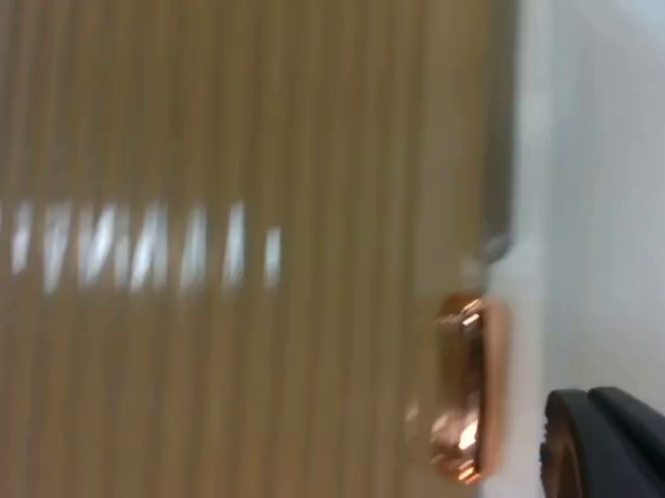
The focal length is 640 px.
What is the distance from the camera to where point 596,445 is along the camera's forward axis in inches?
4.54

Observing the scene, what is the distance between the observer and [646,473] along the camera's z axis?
0.107 meters
